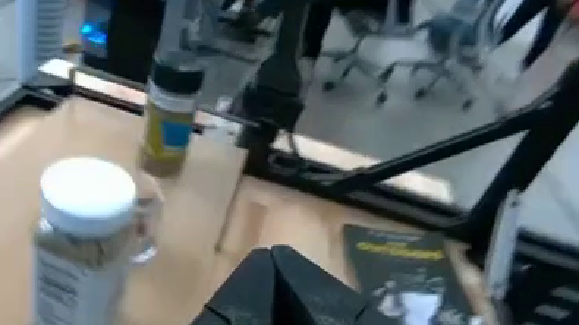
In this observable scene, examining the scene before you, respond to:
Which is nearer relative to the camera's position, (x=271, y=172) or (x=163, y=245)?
(x=163, y=245)

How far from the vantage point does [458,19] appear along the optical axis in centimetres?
399.4

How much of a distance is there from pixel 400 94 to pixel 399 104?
0.706 ft

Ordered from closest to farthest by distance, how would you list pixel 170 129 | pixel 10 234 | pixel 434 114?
pixel 10 234 → pixel 170 129 → pixel 434 114

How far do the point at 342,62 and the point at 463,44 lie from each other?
105.5cm

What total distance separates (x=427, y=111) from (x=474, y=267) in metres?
2.968

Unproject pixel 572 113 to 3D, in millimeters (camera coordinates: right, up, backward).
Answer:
(360, 62, -661)

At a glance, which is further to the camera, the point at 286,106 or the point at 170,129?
the point at 286,106

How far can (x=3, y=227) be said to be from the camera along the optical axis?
311 mm

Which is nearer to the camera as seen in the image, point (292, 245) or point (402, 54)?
point (292, 245)

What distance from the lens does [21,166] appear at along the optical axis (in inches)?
14.53

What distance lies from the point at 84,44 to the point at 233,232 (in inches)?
89.94

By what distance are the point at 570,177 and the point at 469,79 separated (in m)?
1.520

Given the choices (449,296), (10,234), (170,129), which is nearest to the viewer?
(10,234)

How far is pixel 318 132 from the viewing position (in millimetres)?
2773

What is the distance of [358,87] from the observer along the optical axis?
359.1 centimetres

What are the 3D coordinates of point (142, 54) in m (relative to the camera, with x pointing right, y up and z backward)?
(-0.787, 0.574, -2.483)

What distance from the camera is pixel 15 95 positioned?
0.685 m

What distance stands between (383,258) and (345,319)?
1.956 feet

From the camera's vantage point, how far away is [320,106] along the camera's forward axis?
3.103 meters

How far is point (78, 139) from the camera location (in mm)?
425

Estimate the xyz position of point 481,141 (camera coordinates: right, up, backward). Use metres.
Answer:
(0.264, 0.028, -0.701)

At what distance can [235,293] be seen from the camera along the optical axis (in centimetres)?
7.8
